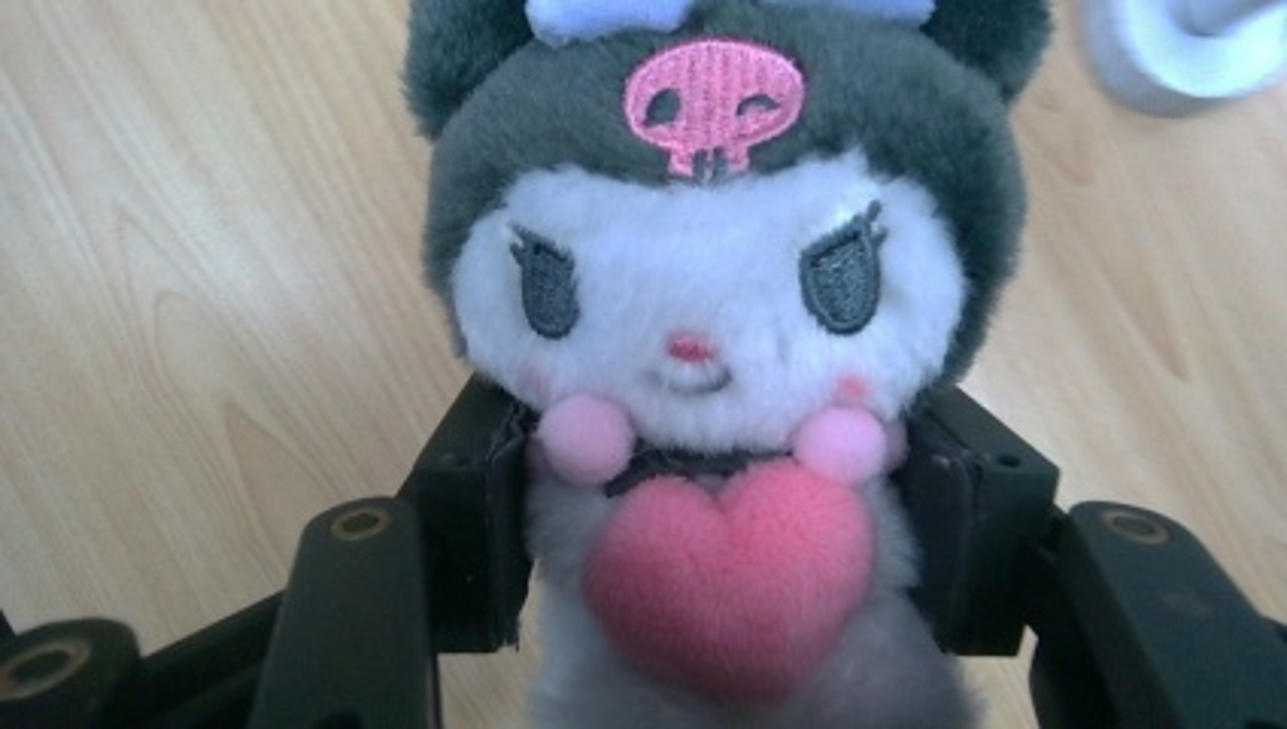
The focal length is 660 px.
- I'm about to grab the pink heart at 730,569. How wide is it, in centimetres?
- about 2.6 centimetres
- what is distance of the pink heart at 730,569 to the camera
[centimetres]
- about 6.7 centimetres
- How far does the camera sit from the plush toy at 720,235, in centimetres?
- about 6.9 centimetres
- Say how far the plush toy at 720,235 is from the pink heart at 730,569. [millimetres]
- about 34 millimetres
